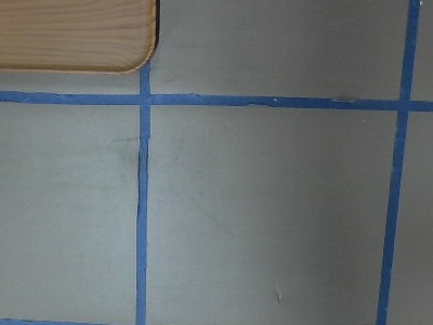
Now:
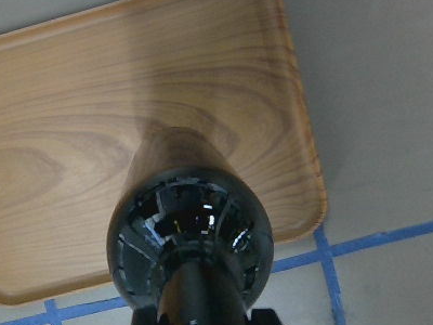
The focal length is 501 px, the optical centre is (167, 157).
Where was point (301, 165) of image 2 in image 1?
[143, 13]
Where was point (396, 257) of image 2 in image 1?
[204, 120]
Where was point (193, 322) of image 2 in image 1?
moved
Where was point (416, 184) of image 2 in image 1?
[236, 59]
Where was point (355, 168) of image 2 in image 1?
[188, 30]
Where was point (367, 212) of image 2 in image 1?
[189, 73]
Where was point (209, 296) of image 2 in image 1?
moved
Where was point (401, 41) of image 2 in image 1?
out of view
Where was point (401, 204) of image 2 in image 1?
[219, 73]
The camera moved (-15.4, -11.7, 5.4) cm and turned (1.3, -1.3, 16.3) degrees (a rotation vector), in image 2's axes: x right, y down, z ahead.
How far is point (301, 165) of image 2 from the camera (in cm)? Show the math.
Same point in image 1: (143, 13)
Lens distortion: small
With the camera's turn undone = (143, 13) rotated by (-1.3, 1.3, -16.3) degrees = (117, 36)
Disparity in x = 117 - 301 = -184 px
Pixels from centre = 117 - 167 = -50 px
Depth = (focal length * move right - pixels from centre * move ahead) / disparity = (501 * (-15.4) - (-50) * 5.4) / (-184) = (-7715.4 - (-270)) / (-184) = -7445.4 / (-184) = 40.5 cm
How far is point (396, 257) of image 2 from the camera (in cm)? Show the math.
Same point in image 1: (204, 120)
Lens distortion: small
With the camera's turn undone = (204, 120) rotated by (-1.3, 1.3, -16.3) degrees = (205, 121)
Disparity in x = 205 - 396 = -191 px
Pixels from centre = 205 - 167 = 38 px
Depth = (focal length * move right - pixels from centre * move ahead) / disparity = (501 * (-15.4) - 38 * 5.4) / (-191) = (-7715.4 - 205.2) / (-191) = -7920.6 / (-191) = 41.5 cm
